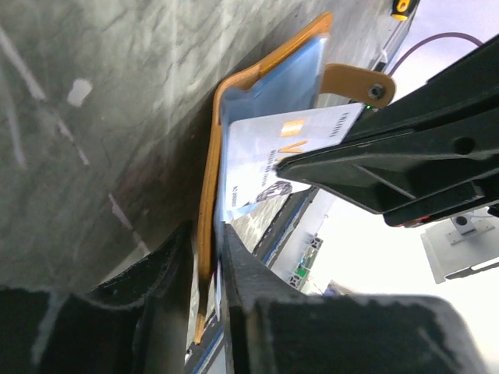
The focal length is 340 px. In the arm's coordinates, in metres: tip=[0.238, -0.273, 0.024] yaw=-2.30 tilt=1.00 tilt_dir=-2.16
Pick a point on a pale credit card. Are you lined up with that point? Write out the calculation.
Pale credit card: at (272, 147)
Spot straight below the gripper: (175, 211)
Gap right in the picture ≈ 0.038 m
Gap up in the picture ≈ 0.025 m
Picture right, in the arm's axes = (cos(yaw), sin(yaw)) = (cos(-2.30), sin(-2.30)) = (-0.666, -0.746)
Picture up, in the arm's axes = (-sin(yaw), cos(yaw)) = (0.746, -0.666)
Move = gap right * picture right + gap up * picture up = 0.038 * (-0.666, -0.746) + 0.025 * (0.746, -0.666) = (-0.007, -0.045) m
New position = tip + move = (0.238, -0.273) + (-0.007, -0.045) = (0.231, -0.318) m
Distance to move = sqrt((-0.007)^2 + (-0.045)^2) = 0.046 m
Lined up (within 0.02 m)? 0.046 >= 0.02, so no
